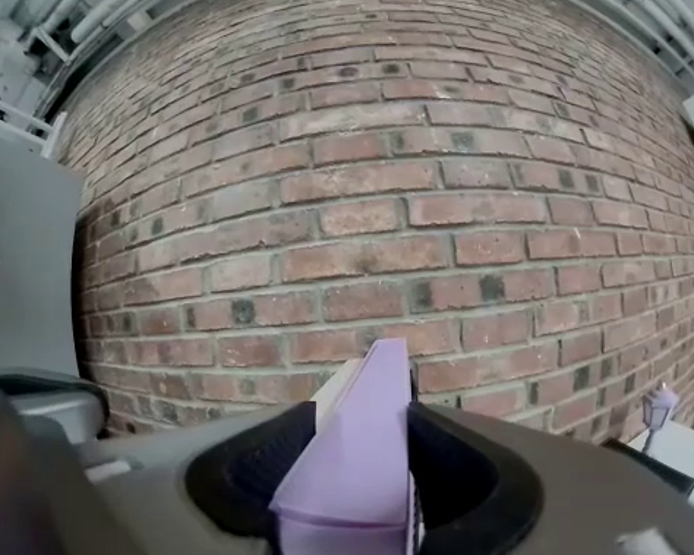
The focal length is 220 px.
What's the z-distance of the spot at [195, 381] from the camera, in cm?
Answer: The z-distance from the camera to the spot at [195, 381] is 31.4 cm.
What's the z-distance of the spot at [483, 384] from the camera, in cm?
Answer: The z-distance from the camera to the spot at [483, 384] is 26.9 cm.
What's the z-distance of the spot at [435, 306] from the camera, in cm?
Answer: The z-distance from the camera to the spot at [435, 306] is 28.6 cm.
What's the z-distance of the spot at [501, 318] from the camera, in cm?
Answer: The z-distance from the camera to the spot at [501, 318] is 27.5 cm.
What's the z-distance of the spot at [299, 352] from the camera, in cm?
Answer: The z-distance from the camera to the spot at [299, 352] is 30.0 cm.
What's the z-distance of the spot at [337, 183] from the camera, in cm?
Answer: The z-distance from the camera to the spot at [337, 183] is 31.5 cm.
